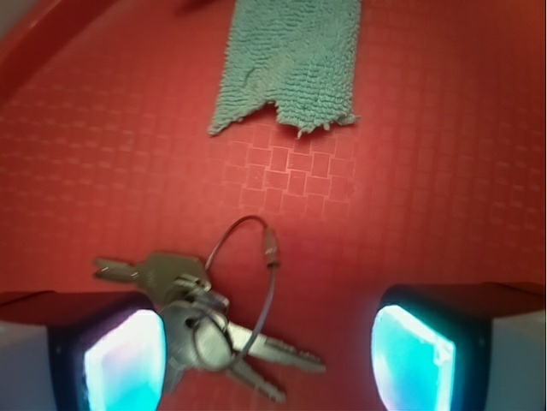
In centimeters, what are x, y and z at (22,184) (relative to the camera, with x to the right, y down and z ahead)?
(-11.1, -1.2, 12.4)

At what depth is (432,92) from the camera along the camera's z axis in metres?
0.109

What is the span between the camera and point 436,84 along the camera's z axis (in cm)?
10.9

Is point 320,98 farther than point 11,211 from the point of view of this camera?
No

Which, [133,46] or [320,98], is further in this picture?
[133,46]

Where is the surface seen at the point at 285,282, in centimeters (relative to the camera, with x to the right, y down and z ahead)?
(1.0, 2.9, 11.3)

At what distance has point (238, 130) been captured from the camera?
11.5 centimetres

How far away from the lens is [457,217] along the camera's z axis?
0.109 meters

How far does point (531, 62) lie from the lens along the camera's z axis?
0.106 metres

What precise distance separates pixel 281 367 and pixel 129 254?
0.260ft

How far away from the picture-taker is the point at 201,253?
11.6cm

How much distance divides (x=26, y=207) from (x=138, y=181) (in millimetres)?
58

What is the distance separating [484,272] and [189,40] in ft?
0.512

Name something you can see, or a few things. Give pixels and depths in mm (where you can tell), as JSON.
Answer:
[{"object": "silver keys", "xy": [198, 324], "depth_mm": 105}, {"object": "thin wire ring", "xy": [257, 274]}, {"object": "red tray", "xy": [444, 171], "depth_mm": 109}, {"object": "grey-green cloth", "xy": [291, 60], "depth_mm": 103}]

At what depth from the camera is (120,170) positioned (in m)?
0.119

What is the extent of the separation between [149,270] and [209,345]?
39mm

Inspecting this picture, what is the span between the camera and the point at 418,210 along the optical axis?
11.0 cm
